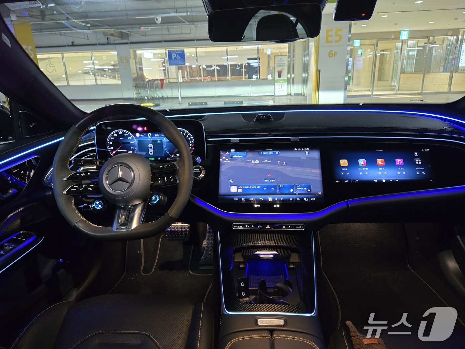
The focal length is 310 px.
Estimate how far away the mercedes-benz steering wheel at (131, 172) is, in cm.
81.5
